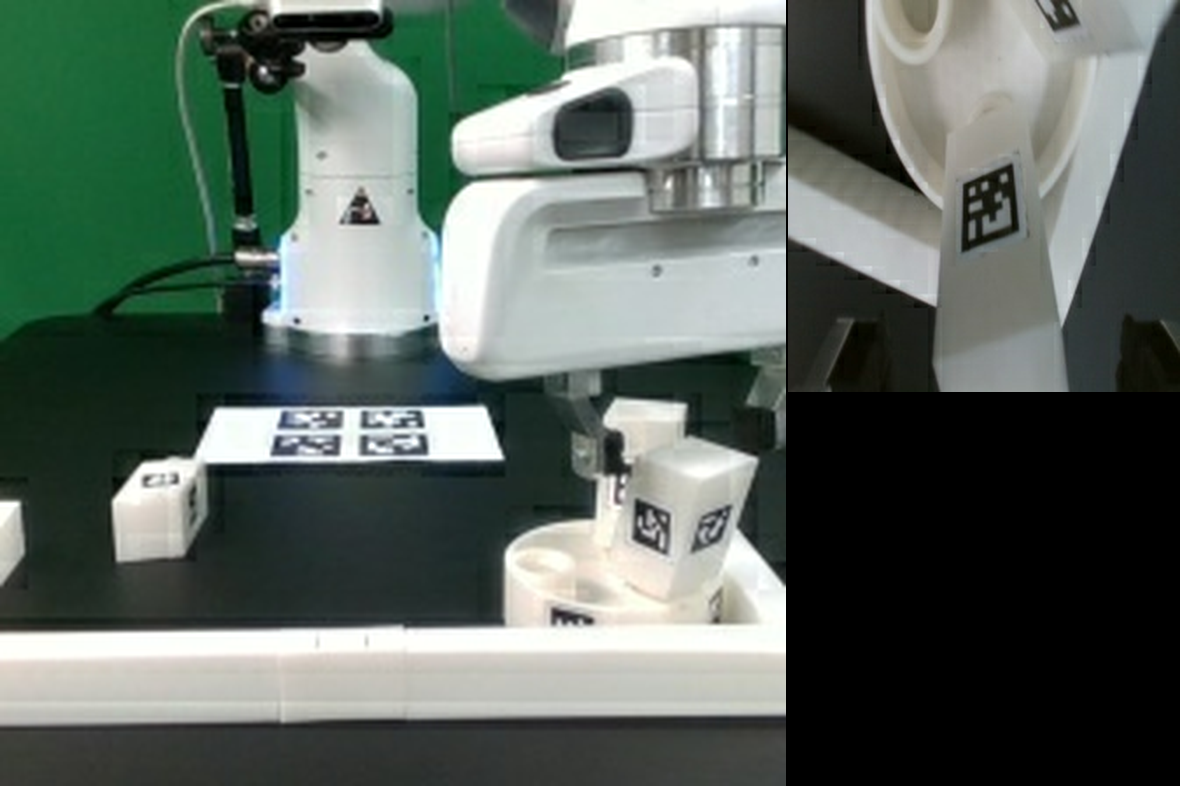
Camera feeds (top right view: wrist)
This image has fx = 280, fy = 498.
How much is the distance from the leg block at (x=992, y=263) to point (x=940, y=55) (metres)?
roughly 0.081m
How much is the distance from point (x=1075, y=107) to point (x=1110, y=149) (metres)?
roughly 0.020m
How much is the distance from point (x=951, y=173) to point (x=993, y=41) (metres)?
roughly 0.053m
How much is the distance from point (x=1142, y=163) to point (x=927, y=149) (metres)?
roughly 0.128m
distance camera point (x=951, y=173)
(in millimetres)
roughly 110mm
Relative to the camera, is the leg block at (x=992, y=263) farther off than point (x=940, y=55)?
no
